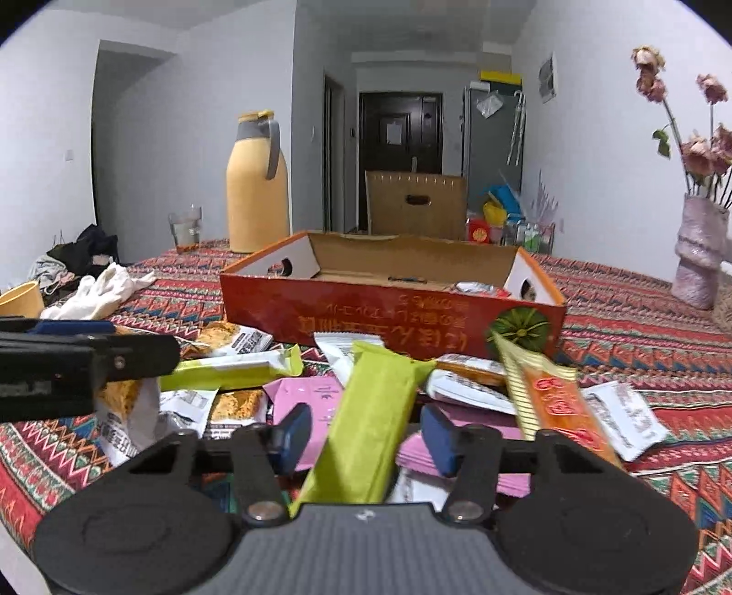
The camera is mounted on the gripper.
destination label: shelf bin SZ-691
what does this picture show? a black gripper is in front of a pile of wrapped packets and an open red cardboard box on a patterned tablecloth.
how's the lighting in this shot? it's fairly bright and even indoor light, though the far hallway is a bit dimmer.
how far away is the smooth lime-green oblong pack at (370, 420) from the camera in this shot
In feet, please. The smooth lime-green oblong pack at (370, 420) lies at roughly 0.6 feet from the camera.
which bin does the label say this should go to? shelf bin SZ-691
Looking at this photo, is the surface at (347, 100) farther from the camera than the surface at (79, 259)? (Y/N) Y
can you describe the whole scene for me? a table with a colorful patterned cloth holds a heap of small packets in green, pink, white and orange, with an open red box behind them. there's a yellowish jug at the back and a vase of dried-looking pink flowers on the right. beyond the table is a room with white walls and a dark door.
